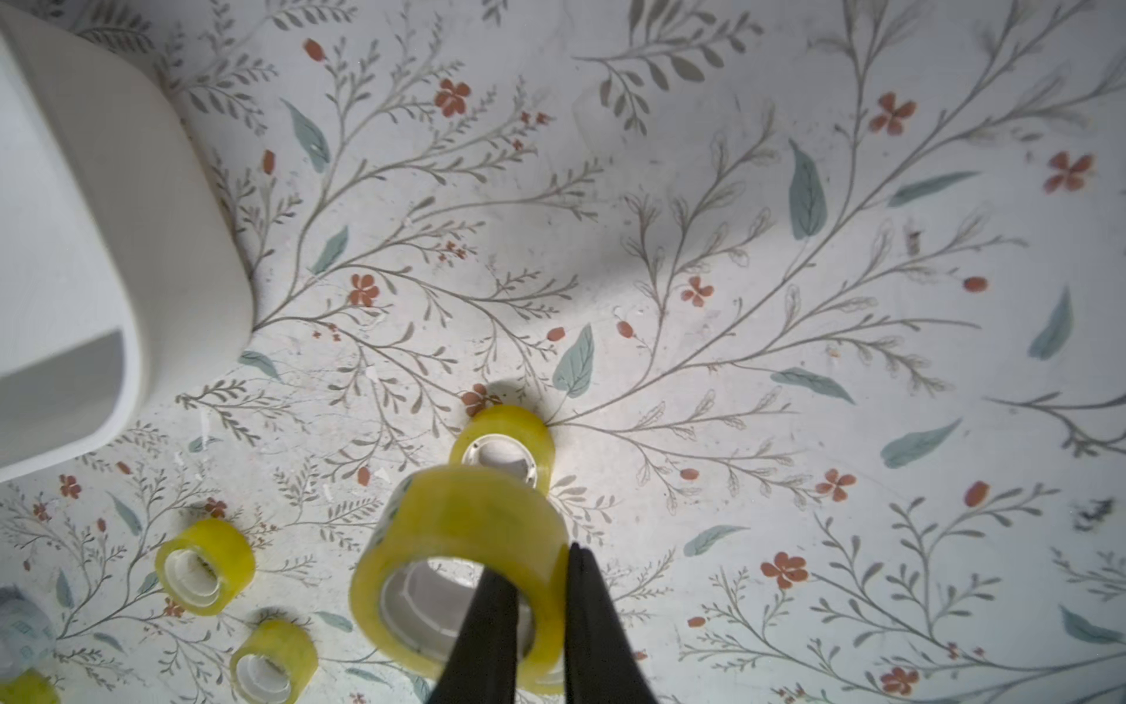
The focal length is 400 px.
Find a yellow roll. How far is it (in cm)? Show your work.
Position in the image: (197, 585)
Endpoints: (177, 536), (235, 595)
Span in pixels = sqrt((235 - 177)^2 + (595 - 536)^2) = 83 px
True span: about 4.5 cm
Depth = focal length * true span / span in pixels = 400 * 4.5 / 83 = 21.7 cm
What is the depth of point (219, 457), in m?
0.227
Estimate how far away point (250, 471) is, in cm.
22.7
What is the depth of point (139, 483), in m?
0.240
